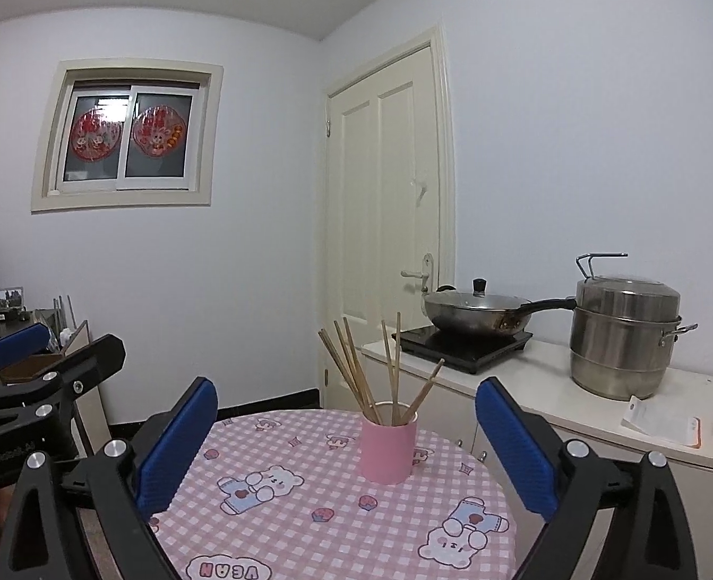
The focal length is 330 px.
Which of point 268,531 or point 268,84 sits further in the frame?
point 268,84

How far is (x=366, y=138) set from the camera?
1566 millimetres

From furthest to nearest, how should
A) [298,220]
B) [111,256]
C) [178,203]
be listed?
[298,220], [178,203], [111,256]

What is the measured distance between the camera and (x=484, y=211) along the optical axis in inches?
42.74

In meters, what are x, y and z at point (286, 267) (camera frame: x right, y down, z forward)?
(-0.402, -0.128, 1.879)

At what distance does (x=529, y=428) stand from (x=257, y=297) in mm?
1813

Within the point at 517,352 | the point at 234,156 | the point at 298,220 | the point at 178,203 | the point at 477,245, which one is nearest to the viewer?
the point at 517,352

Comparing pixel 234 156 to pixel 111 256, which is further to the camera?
pixel 234 156

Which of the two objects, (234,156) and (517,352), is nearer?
(517,352)

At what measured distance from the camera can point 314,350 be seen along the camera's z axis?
204.4 cm

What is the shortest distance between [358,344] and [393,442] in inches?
51.88

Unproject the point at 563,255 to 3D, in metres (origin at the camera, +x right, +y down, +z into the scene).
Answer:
(0.640, -0.105, 0.868)

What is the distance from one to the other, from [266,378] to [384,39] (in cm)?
205.3

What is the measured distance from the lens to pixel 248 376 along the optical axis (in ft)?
5.898

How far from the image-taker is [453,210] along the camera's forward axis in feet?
3.905

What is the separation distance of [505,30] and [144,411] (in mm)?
2452

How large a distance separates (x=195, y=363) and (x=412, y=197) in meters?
1.387

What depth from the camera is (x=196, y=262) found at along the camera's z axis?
1.566 metres

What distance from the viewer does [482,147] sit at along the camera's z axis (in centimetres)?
106.0

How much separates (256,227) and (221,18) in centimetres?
140.1

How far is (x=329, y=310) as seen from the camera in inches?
75.64

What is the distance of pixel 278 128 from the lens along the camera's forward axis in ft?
5.703

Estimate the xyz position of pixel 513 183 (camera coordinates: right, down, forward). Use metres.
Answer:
(0.531, -0.357, 0.982)
